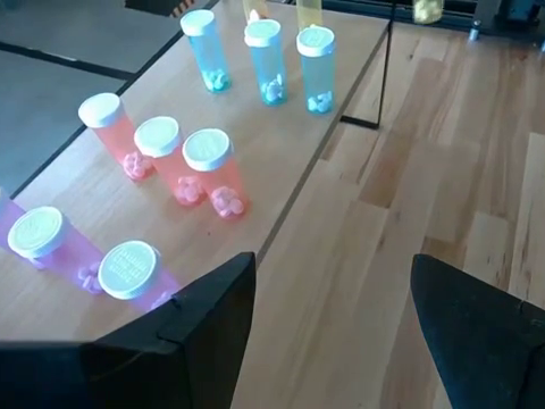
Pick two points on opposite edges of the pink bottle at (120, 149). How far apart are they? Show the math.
Real size ≈ 6.6 cm
Endpoints: (93, 95), (137, 180)
Size in the image = √((137 − 93)² + (180 − 95)²) = 96 px
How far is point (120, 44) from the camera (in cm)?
218.7
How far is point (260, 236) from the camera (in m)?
0.24
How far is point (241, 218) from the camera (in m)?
0.25
